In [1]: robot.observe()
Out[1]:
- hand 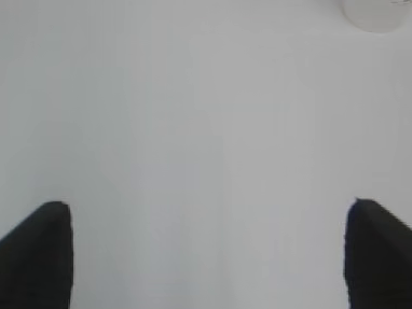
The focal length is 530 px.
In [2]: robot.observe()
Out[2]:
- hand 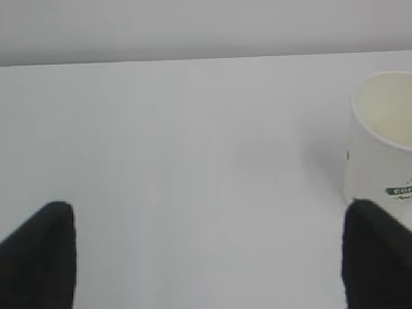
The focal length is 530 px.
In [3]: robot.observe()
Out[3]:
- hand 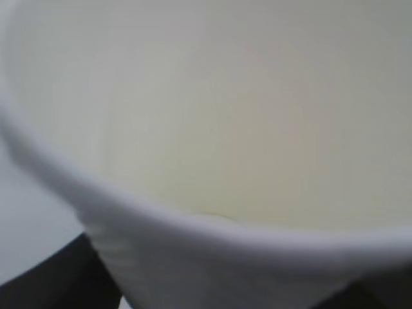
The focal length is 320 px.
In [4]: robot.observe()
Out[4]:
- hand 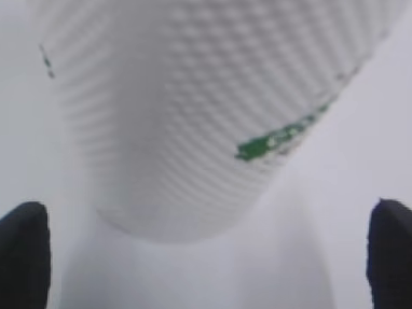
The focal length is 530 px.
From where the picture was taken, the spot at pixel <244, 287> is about 14 cm away.
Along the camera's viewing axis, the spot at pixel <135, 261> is 14 cm out.
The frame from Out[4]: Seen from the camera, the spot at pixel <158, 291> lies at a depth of 13 cm.
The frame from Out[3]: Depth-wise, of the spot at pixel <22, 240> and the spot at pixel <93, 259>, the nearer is the spot at pixel <93, 259>.
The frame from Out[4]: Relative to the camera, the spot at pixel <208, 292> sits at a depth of 13 cm.
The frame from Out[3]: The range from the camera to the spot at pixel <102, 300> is 9 cm.
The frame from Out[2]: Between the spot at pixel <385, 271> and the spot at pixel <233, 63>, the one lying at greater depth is the spot at pixel <233, 63>.
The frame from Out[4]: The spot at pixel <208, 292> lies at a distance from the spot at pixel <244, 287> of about 1 cm.
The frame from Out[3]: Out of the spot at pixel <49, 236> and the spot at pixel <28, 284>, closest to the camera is the spot at pixel <28, 284>.
